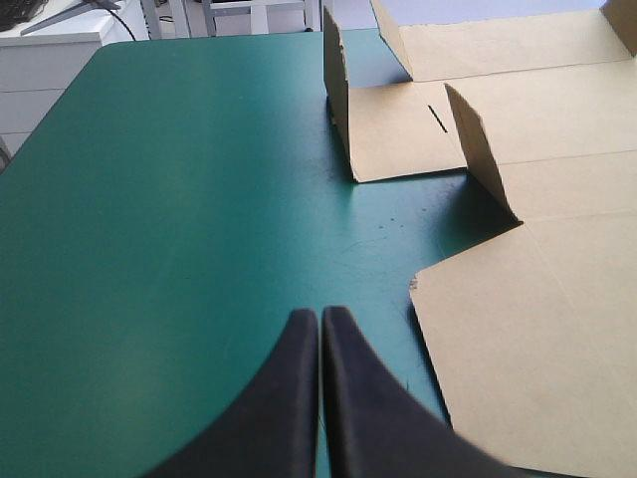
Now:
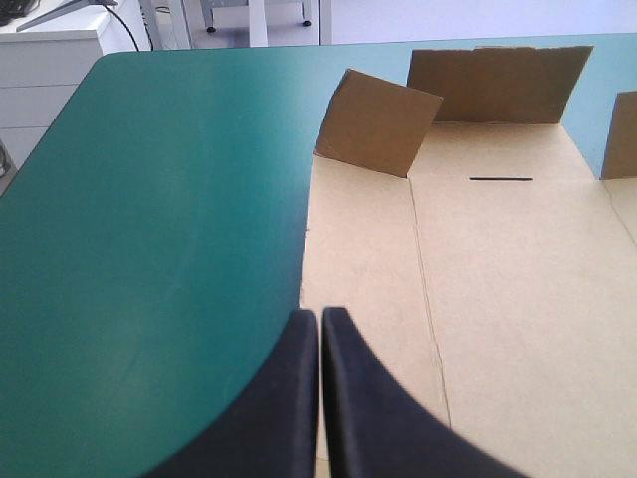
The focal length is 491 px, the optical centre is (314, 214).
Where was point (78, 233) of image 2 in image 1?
[73, 209]
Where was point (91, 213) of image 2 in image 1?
[87, 190]
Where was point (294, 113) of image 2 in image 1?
[295, 94]
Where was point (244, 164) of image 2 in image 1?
[244, 143]
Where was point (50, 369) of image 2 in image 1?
[41, 339]
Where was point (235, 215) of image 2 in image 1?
[234, 190]
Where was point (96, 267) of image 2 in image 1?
[91, 240]
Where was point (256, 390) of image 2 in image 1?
on the gripper
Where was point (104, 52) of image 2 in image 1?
hidden
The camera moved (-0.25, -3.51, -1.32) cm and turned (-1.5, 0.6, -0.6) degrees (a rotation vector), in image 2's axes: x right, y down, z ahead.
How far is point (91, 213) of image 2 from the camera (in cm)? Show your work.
Match in image 1: (87, 190)
Lens distortion: small
With the camera's turn undone = (87, 190) rotated by (1.5, -0.6, 0.6) degrees = (81, 175)
Disparity in y = 175 - 213 = -38 px
Pixels from centre = 175 - 214 = -39 px
Depth = (focal length * move down - pixels from centre * move ahead) / disparity = (491 * (-3.51) - (-39) * (-1.32)) / (-38) = (-1723.41 - 51.48) / (-38) = -1774.89 / (-38) = 46.7 cm
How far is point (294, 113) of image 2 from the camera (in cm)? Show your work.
Match in image 1: (295, 94)
Lens distortion: small
With the camera's turn undone = (295, 94) rotated by (1.5, -0.6, 0.6) degrees = (291, 80)
Disparity in y = 80 - 113 = -33 px
Pixels from centre = 80 - 214 = -134 px
Depth = (focal length * move down - pixels from centre * move ahead) / disparity = (491 * (-3.51) - (-134) * (-1.32)) / (-33) = (-1723.41 - 176.88) / (-33) = -1900.29 / (-33) = 57.6 cm
